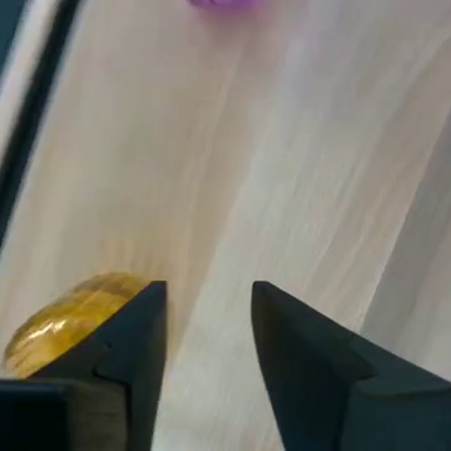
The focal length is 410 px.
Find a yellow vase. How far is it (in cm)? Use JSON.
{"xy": [68, 320], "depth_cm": 15.6}
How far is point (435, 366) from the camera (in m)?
0.255
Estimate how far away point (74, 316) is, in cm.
15.7
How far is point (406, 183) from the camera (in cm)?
20.6
